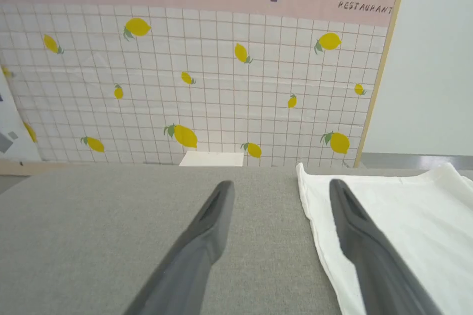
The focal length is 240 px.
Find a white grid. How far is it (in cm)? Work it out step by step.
Location: (232, 108)
Endpoints: (10, 81), (372, 89)
Span in pixels = √((372 − 10)² + (89 − 81)²) = 362 px
Real span ≈ 125.3 cm
Depth = focal length × real span / span in pixels = 240 × 125.3 / 362 = 83.1 cm
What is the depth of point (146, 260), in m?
0.26
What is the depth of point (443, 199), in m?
0.38
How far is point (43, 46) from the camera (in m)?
0.74
